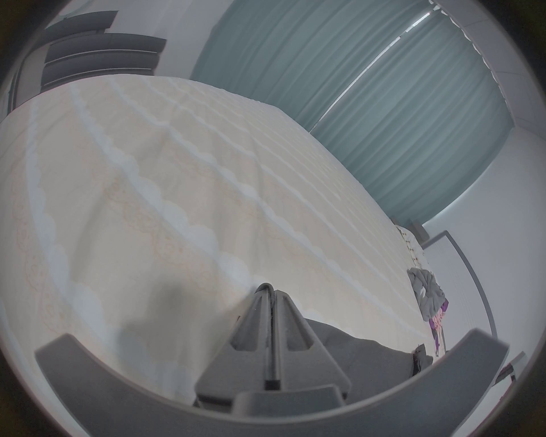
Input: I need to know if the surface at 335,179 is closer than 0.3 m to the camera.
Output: No.
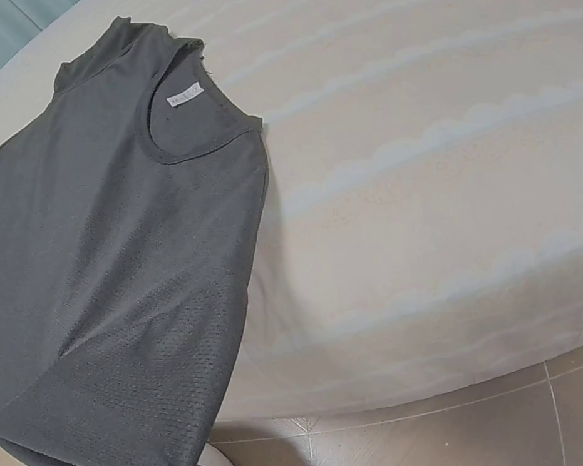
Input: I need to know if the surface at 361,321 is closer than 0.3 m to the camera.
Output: Yes.
